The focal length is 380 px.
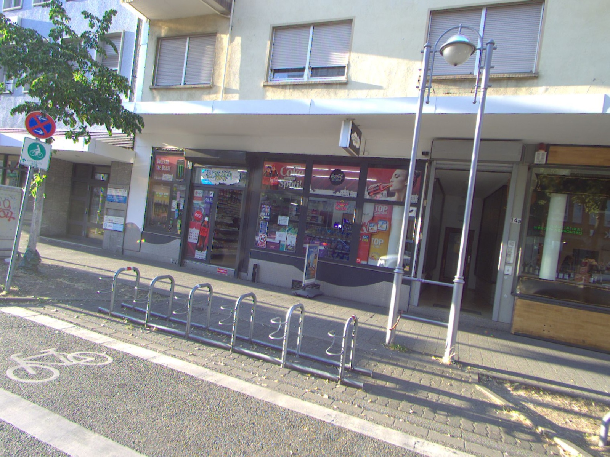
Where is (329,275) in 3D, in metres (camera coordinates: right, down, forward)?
(0.59, 1.09, 9.00)

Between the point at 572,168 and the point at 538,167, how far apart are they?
0.54 metres

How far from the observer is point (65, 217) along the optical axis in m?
13.9

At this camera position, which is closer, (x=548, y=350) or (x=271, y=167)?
(x=548, y=350)

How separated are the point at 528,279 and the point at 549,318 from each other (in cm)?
204

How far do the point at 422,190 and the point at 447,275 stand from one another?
6.37m

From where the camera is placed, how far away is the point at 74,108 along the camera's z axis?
692 cm

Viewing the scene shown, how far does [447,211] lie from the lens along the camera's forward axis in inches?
523

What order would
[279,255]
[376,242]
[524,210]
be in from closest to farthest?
[524,210] < [376,242] < [279,255]

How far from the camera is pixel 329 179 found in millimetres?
9091

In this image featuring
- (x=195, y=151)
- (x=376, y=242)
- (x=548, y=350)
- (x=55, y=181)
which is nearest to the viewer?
(x=548, y=350)

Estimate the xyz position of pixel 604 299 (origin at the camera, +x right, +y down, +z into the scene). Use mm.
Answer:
(5441, 1255, 6823)

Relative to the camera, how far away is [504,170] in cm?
764

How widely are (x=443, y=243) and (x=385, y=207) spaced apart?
18.5 feet

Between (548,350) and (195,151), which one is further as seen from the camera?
(195,151)

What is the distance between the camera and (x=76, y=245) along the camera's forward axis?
12.4m

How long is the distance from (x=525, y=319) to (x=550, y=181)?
103 inches

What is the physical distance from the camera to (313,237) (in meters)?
10.5

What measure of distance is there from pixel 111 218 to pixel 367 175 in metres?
8.16

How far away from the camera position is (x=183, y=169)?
431 inches

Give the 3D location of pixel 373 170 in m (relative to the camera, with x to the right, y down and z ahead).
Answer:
(1.57, -1.28, 8.70)

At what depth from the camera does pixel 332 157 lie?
29.9 feet

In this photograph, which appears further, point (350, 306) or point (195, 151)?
point (195, 151)
